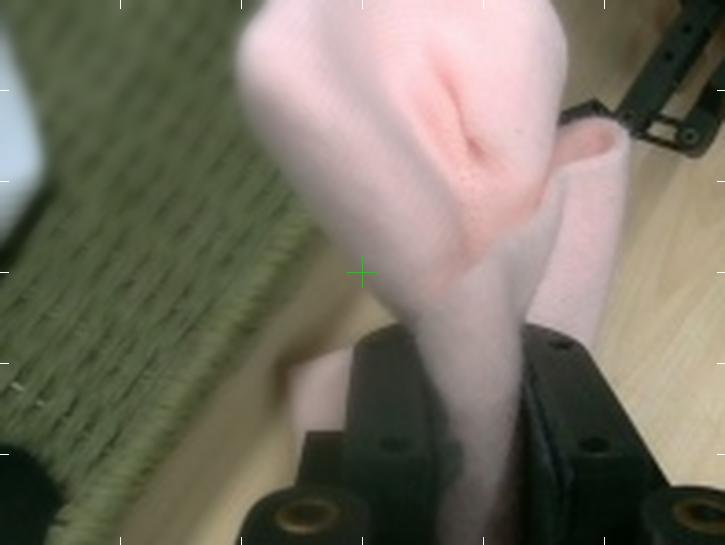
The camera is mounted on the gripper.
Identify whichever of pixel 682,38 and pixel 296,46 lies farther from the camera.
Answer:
Pixel 682,38.
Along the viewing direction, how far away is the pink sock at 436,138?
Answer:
0.089 m.
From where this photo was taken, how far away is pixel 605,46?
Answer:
0.332 m.
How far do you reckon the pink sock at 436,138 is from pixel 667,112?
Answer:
0.245 m.
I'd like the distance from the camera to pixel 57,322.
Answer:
0.255 m.
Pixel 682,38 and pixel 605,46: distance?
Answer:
0.066 m.
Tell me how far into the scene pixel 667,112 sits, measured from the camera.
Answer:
0.305 m.
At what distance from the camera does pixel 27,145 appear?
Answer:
0.257 m.
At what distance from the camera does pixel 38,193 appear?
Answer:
0.263 m.
